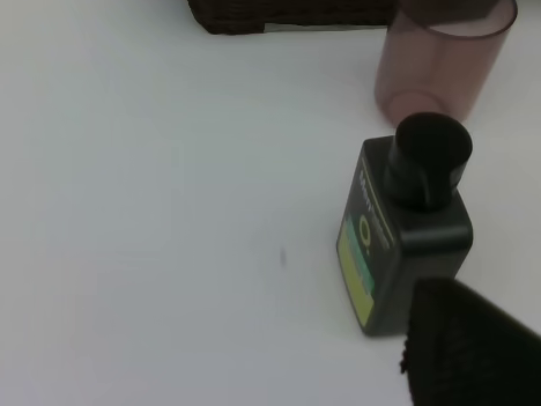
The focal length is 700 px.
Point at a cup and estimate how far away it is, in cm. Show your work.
Pixel: (457, 13)
Endpoints: (391, 26), (488, 72)
Size in pixels = sqrt((488 - 391)^2 + (72 - 26)^2) = 107 px
Physical size ≈ 6.3 cm
Distance from the camera = focal length * physical size / size in pixels = 700 * 6.3 / 107 = 41.2 cm
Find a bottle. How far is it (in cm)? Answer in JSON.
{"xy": [406, 233], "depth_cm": 31.4}
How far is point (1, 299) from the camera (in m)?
0.41
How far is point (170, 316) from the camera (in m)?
0.40
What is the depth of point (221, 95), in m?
0.51
